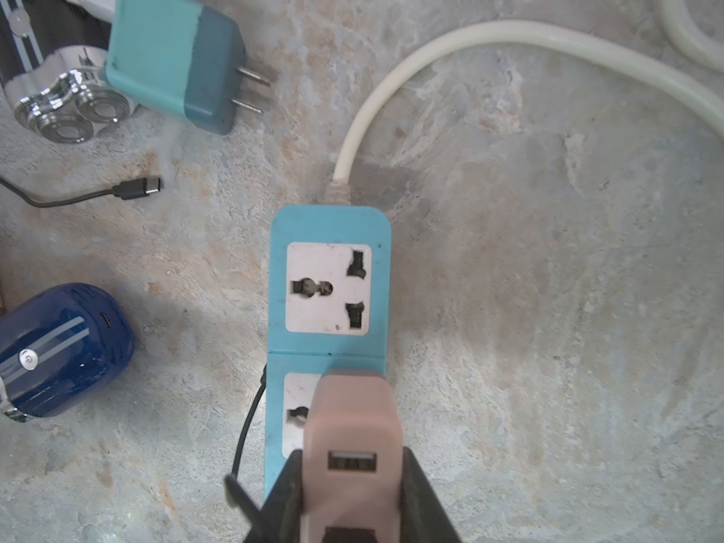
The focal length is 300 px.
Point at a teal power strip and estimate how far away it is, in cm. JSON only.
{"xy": [330, 242], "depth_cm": 11.5}
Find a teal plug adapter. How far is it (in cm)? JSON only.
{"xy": [176, 46], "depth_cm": 12.6}
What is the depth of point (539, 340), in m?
0.153
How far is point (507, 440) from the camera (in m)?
0.160
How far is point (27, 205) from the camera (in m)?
0.178
